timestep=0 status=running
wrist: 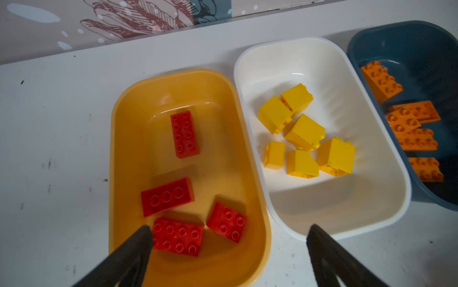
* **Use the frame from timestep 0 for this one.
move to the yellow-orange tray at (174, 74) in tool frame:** Left 3.0 inches, up 2.5 inches and forward 7.0 inches
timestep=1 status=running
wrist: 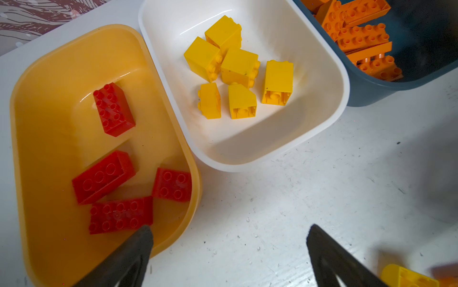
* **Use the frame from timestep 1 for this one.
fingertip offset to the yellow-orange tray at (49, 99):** Left 9.3 inches, up 1.5 inches and forward 6.0 inches
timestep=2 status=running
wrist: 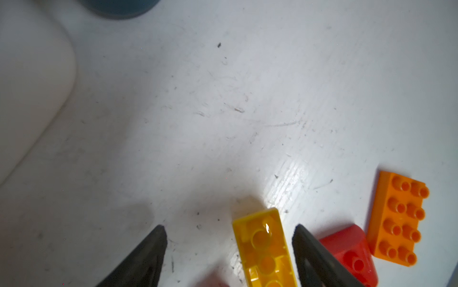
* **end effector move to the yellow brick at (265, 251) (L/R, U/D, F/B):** Right 1.0 inches, down 0.9 inches and forward 0.1 inches
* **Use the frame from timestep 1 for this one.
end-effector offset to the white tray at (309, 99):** Right 4.0 inches, up 1.6 inches and forward 5.4 inches
